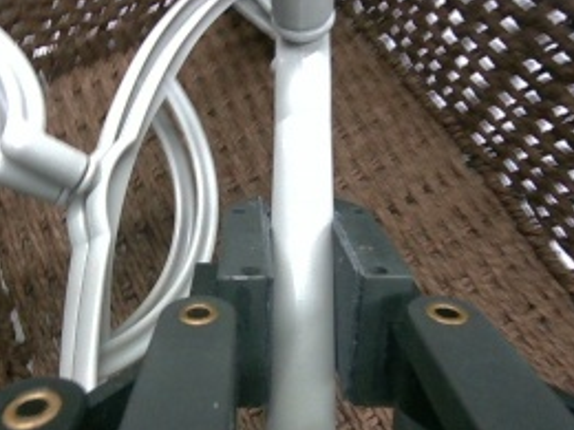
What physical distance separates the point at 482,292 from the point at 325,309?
0.16 m

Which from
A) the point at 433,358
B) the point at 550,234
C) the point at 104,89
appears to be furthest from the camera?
the point at 104,89

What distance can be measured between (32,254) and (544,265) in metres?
0.25

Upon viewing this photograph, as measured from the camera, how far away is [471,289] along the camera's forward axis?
0.765 ft

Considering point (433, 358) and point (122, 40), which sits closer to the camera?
point (433, 358)

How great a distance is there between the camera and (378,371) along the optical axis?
0.265 feet

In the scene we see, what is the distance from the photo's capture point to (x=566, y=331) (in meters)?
0.23

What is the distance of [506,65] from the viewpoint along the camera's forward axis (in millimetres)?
220

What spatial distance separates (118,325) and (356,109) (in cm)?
17.1

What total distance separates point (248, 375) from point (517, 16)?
0.20 m

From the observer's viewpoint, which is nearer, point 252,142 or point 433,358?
point 433,358

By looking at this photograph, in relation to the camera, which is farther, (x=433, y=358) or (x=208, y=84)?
(x=208, y=84)

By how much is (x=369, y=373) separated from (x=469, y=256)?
0.18 m

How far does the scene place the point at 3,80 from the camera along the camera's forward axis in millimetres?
125

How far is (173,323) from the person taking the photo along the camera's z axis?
6.8 centimetres

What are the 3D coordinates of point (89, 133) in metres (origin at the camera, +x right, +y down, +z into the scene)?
(-0.108, -0.045, 0.254)

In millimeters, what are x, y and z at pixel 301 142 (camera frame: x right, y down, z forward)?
(3, -17, 112)

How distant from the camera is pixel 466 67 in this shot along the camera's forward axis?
0.24 meters

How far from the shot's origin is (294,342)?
0.09 m

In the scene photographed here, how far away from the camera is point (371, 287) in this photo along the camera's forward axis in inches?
3.07

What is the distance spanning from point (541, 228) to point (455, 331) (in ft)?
0.67

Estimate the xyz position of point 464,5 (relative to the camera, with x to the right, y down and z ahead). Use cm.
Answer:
(8.2, -9.7, 22.5)

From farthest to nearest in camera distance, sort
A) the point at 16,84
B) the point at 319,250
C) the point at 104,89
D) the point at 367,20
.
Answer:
1. the point at 367,20
2. the point at 104,89
3. the point at 16,84
4. the point at 319,250
